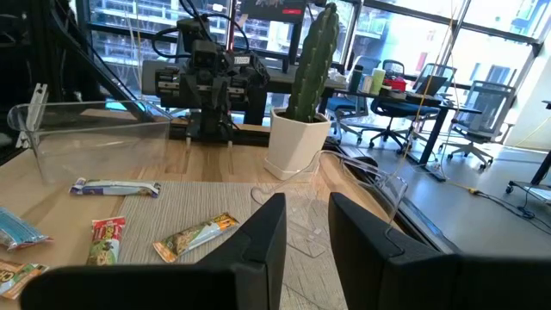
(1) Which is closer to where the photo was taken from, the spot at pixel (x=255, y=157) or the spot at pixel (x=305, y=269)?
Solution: the spot at pixel (x=305, y=269)
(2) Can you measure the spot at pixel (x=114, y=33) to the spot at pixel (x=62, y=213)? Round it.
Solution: about 10 feet
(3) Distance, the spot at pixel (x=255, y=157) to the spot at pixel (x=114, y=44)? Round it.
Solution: about 10 feet
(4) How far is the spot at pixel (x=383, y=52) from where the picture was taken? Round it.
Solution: about 11 feet
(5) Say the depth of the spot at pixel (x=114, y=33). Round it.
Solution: about 9 feet
